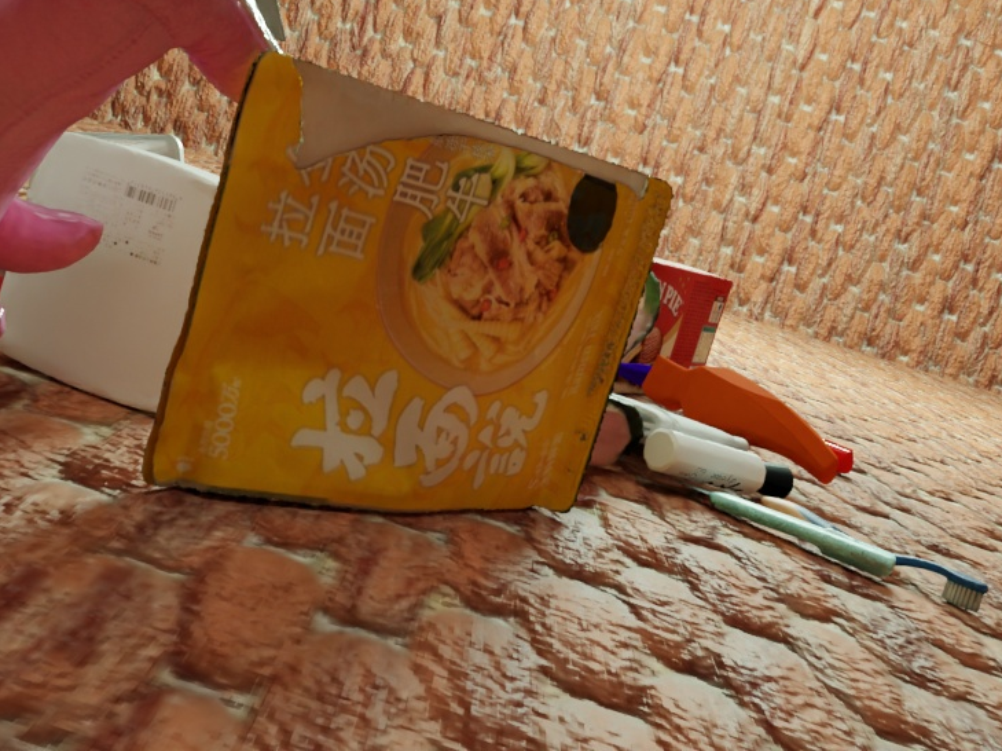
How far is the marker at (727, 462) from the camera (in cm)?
73.8
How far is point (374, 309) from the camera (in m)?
0.476
